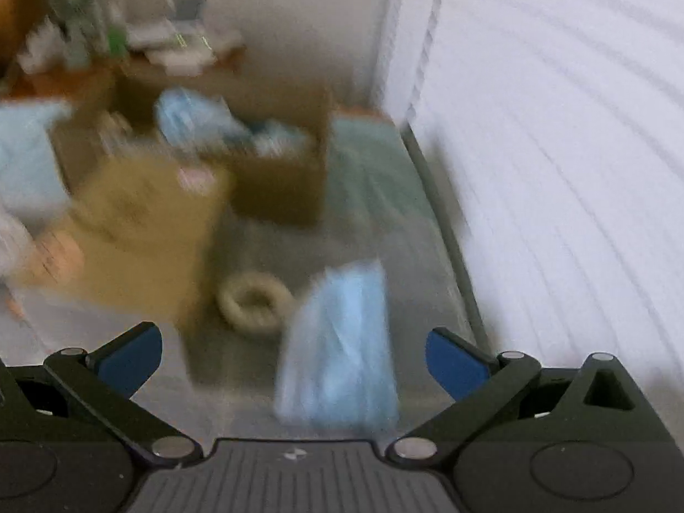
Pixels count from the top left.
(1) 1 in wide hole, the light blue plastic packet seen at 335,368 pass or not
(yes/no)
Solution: no
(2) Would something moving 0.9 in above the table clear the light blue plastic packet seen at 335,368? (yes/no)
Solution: no
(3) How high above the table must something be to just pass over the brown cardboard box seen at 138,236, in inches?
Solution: 2.4 in
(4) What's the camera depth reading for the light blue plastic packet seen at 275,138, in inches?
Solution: 14.1 in
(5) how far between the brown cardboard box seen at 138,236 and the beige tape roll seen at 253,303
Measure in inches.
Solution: 3.4 in
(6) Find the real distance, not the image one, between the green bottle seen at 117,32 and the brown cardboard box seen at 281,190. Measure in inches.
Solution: 26.9 in
